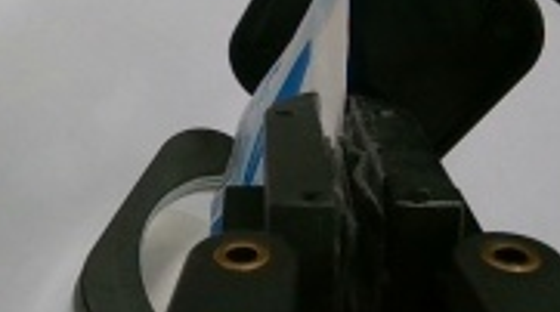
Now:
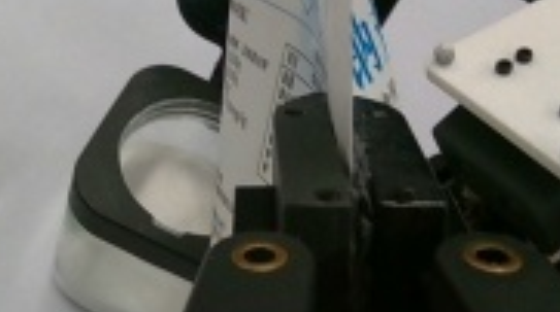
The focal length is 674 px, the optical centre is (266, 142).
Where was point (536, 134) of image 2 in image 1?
out of view
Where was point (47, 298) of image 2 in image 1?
out of view
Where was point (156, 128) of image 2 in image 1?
[188, 203]
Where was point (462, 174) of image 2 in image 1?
out of view
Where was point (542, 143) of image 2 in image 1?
out of view
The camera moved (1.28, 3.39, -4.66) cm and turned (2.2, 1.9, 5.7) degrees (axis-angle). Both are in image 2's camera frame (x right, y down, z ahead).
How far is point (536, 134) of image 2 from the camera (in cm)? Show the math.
In image 1: out of view, so can't triangulate
Depth by eye ≈ 15.7 cm
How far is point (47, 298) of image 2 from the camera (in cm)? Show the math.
In image 1: out of view, so can't triangulate
Depth by eye ≈ 27.5 cm
